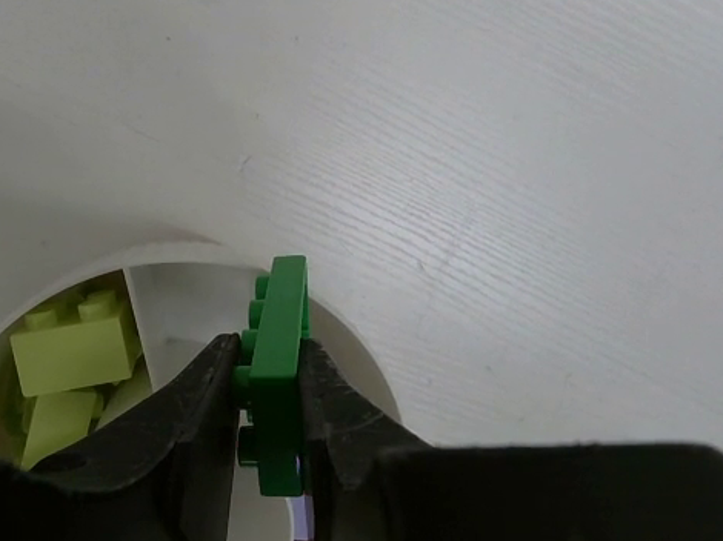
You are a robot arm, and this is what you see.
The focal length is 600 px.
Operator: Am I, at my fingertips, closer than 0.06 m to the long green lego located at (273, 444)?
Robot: Yep.
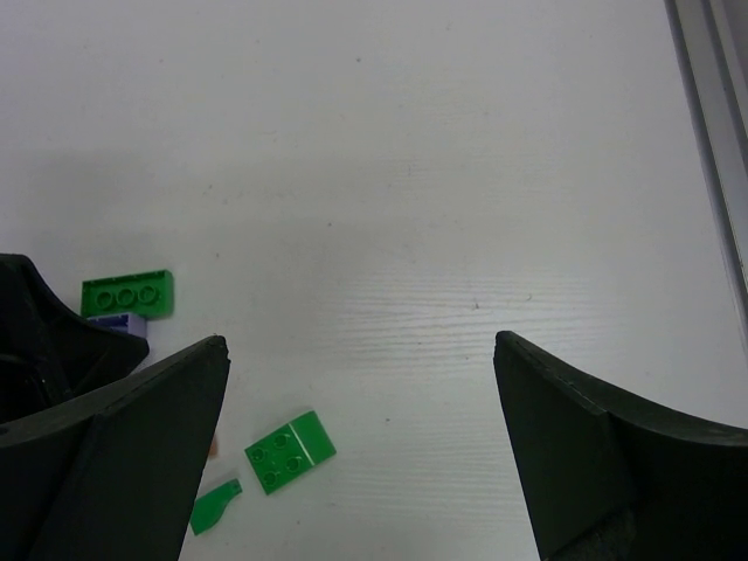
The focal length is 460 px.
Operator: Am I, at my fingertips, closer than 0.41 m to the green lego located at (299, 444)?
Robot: Yep.
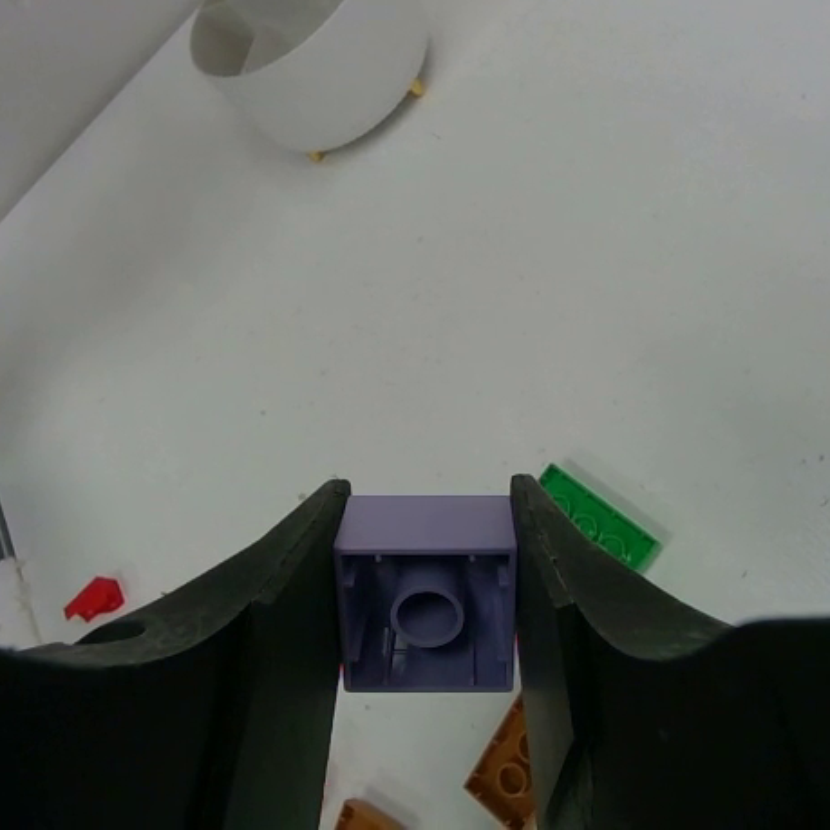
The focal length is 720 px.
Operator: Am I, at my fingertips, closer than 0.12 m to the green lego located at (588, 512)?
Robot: Nope.
